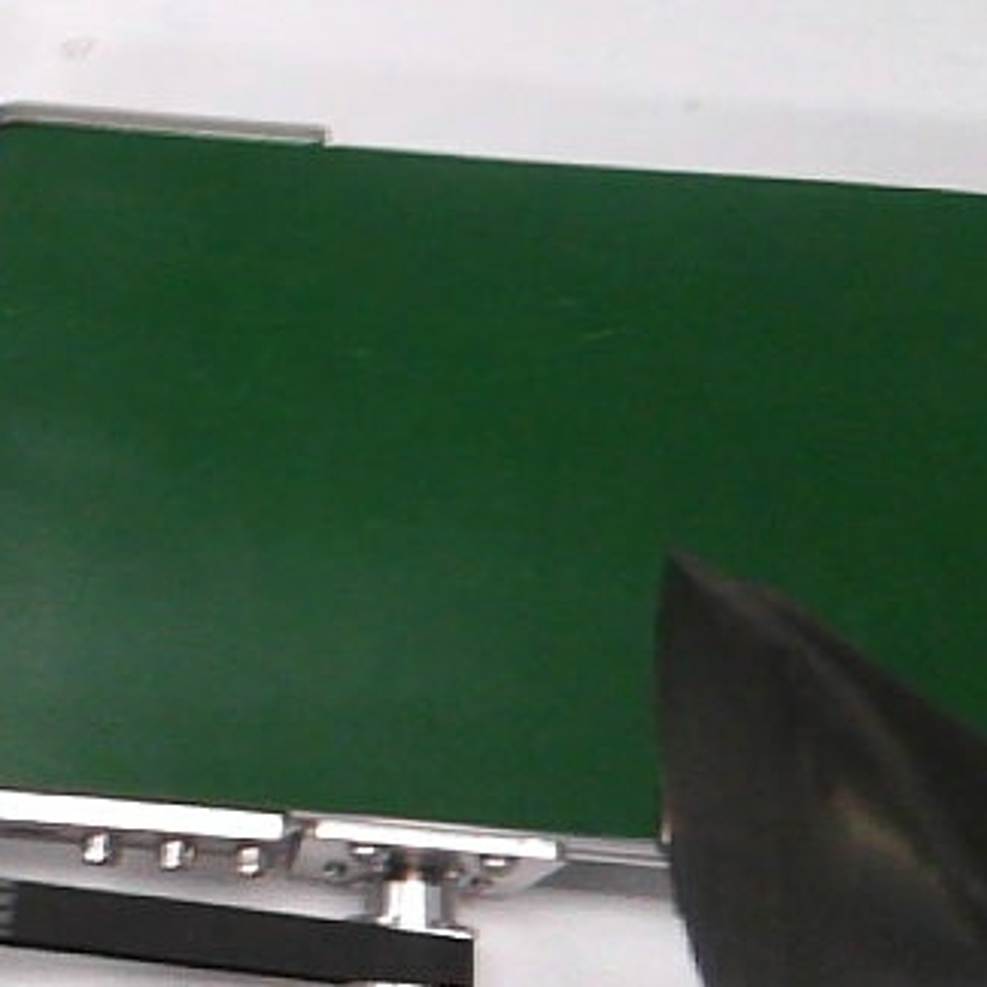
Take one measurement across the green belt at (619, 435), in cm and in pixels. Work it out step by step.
Physical span ≈ 14.5 cm
Edges: (589, 832), (640, 175)
Span in pixels = √((640 - 589)² + (832 - 175)²) = 659 px
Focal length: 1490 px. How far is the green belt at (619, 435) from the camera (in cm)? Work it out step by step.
Depth = focal length · physical span / span in pixels = 1490 · 14.5 / 659 = 32.8 cm
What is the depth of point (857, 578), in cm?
30.1
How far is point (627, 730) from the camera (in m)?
0.29
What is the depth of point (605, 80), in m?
0.43
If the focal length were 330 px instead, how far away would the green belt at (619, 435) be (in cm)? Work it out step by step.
Depth = focal length · physical span / span in pixels = 330 · 14.5 / 659 = 7.3 cm
